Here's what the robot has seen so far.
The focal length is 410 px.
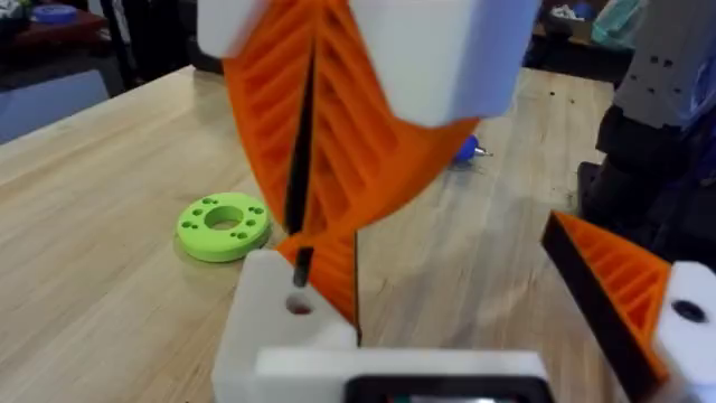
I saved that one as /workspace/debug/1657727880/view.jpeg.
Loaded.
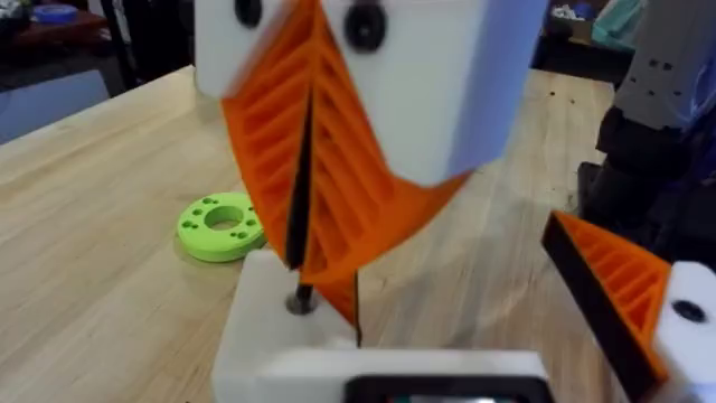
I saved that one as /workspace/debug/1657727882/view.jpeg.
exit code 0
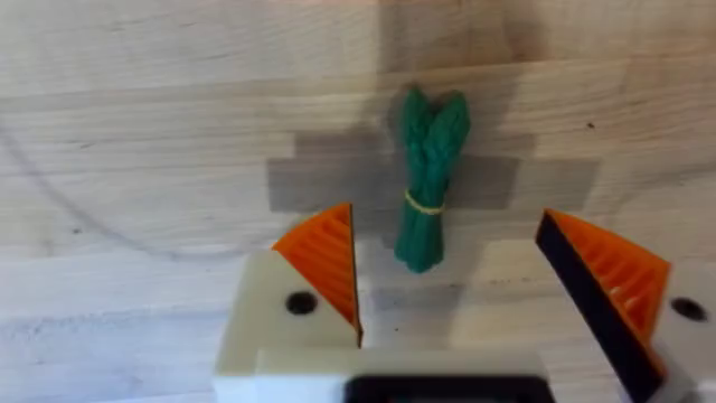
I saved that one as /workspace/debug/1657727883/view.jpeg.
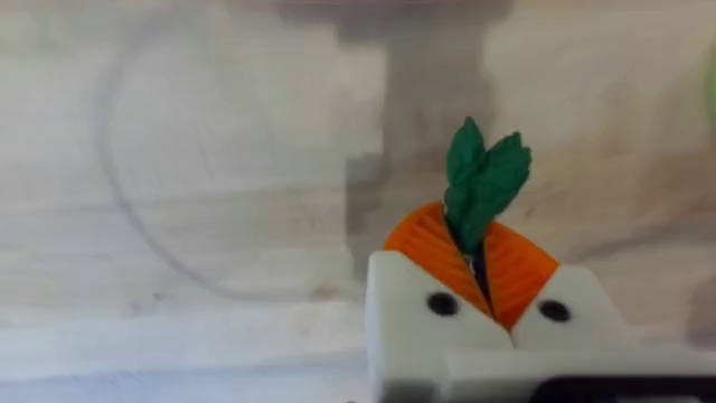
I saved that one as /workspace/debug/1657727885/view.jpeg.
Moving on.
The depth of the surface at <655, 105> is 27 cm.
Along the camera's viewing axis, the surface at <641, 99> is 27 cm out.
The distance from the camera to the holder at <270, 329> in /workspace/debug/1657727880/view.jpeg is 10 cm.
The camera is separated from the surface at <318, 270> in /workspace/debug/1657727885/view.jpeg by 31 cm.
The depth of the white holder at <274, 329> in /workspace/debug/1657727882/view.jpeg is 12 cm.
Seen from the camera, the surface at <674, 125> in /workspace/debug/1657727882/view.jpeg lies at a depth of 36 cm.
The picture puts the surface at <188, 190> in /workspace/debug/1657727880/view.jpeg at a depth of 47 cm.
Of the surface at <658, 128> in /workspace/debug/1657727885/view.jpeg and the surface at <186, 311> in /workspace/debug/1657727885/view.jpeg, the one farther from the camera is the surface at <186, 311> in /workspace/debug/1657727885/view.jpeg.
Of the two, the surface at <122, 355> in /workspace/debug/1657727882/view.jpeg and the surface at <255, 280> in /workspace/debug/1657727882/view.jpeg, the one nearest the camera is the surface at <255, 280> in /workspace/debug/1657727882/view.jpeg.
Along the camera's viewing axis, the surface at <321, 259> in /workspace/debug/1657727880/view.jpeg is 18 cm out.
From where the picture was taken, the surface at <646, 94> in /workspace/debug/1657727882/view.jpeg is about 36 cm away.
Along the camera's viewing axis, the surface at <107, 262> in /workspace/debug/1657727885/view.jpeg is 30 cm out.
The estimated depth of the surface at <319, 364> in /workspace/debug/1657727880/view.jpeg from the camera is 10 cm.
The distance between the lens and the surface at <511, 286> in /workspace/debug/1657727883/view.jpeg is 27 cm.
